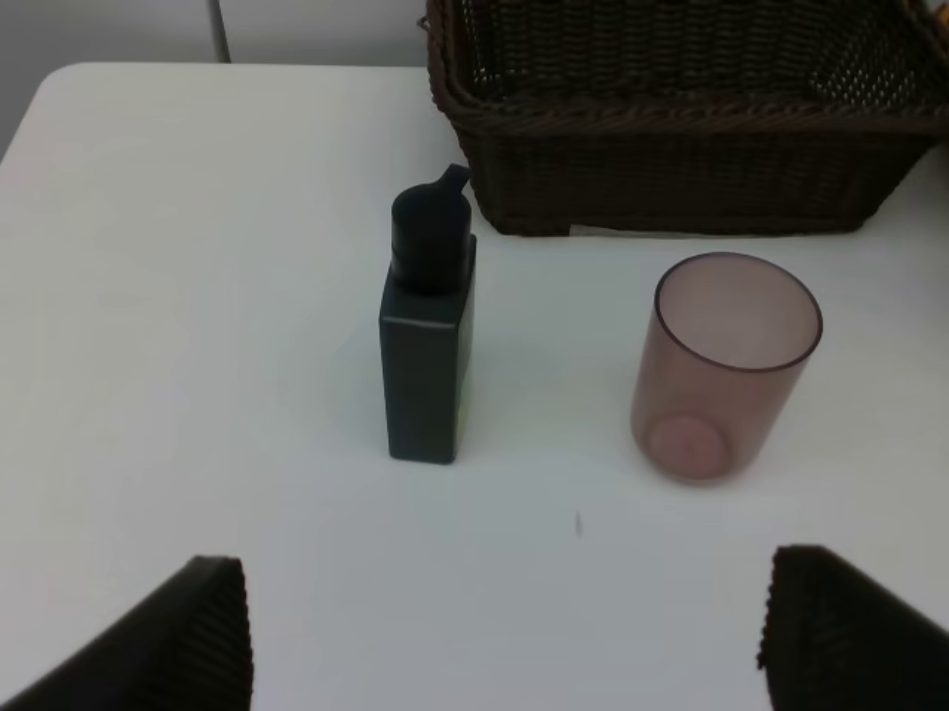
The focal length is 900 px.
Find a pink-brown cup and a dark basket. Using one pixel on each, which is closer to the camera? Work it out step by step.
Pink-brown cup: at (736, 326), depth ≈ 41.1 cm
Dark basket: at (713, 117), depth ≈ 46.2 cm
Comparison: 41.1 < 46.2
Closer: pink-brown cup
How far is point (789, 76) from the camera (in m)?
0.637
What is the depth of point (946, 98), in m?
0.496
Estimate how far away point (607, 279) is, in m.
0.527
